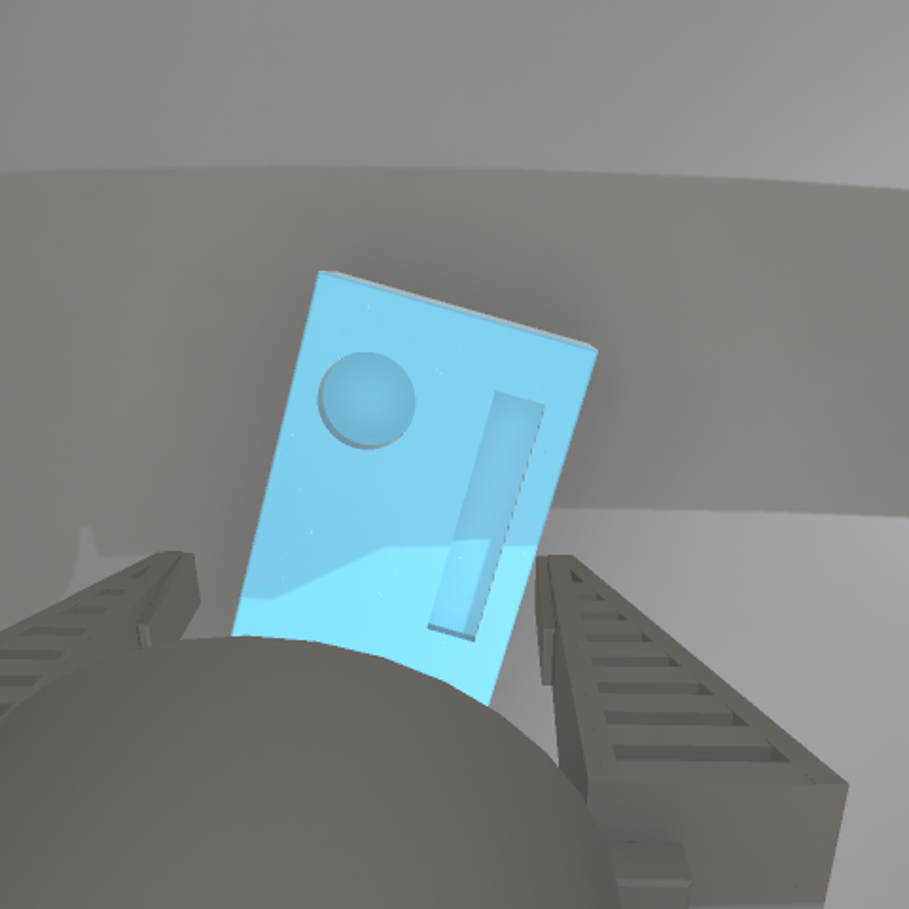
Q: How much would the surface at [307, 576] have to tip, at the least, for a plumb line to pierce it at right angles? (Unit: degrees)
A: 0°
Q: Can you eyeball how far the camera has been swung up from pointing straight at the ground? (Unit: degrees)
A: 11°
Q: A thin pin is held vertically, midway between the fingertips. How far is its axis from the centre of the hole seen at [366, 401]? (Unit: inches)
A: 1in
